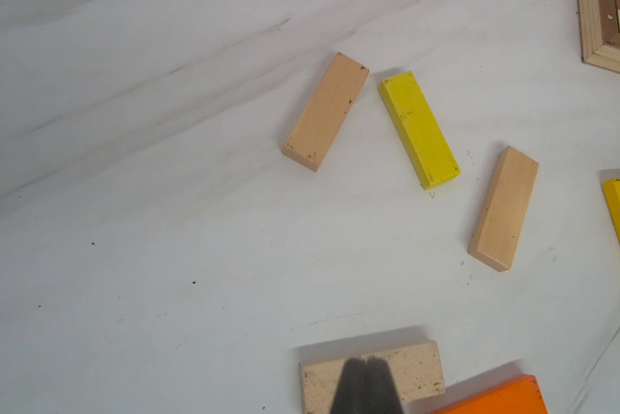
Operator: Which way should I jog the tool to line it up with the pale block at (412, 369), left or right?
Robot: Right, that's it.
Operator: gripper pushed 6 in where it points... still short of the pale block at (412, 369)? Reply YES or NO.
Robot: NO
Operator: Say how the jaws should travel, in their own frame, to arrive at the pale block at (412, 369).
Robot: It's 1.2 in to the right, 5.8 in down and 4.5 in forward.
